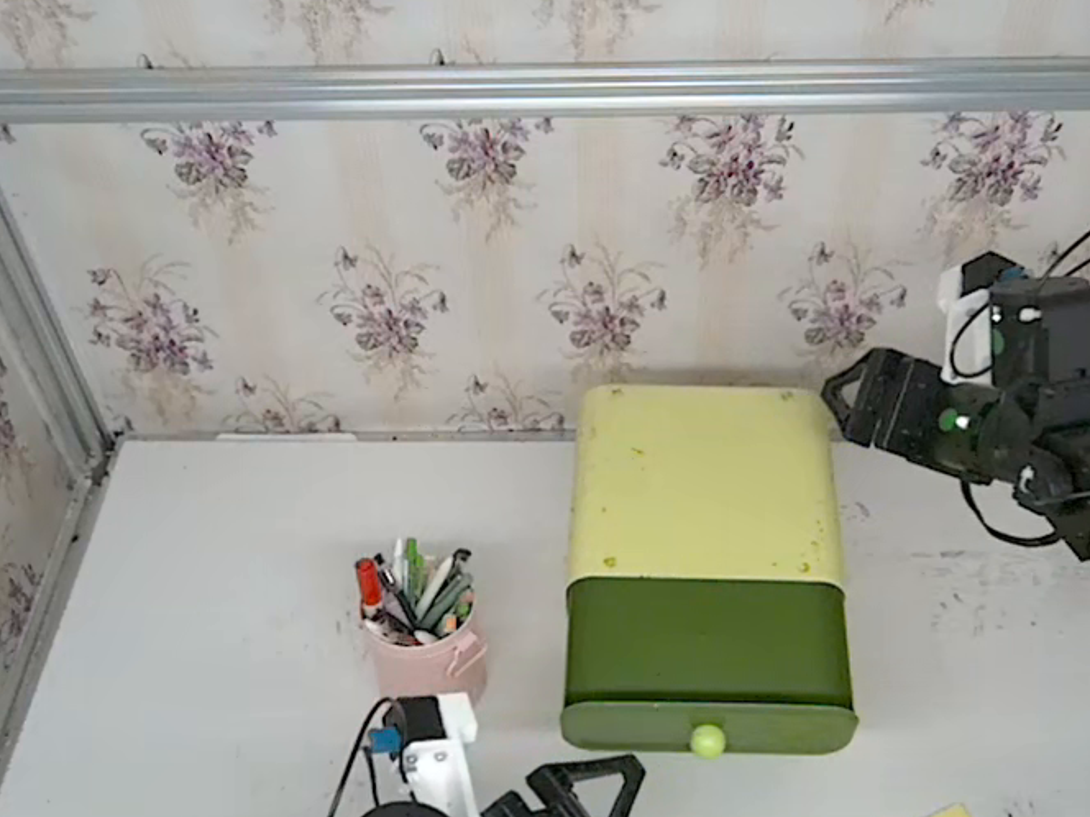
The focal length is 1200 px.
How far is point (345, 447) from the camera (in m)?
1.247
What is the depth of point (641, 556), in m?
0.844
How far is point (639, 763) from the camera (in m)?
0.719
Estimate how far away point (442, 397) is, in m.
1.230
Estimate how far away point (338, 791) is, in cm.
55.7
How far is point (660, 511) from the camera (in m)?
0.874
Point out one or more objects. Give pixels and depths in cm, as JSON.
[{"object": "pens in cup", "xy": [404, 593], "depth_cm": 98.2}]
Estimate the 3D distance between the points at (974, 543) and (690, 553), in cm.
41.8
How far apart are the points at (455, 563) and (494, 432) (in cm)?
33.7
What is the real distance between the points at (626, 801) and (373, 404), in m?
0.666
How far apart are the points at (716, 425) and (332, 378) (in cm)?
48.0
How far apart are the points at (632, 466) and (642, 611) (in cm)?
11.1
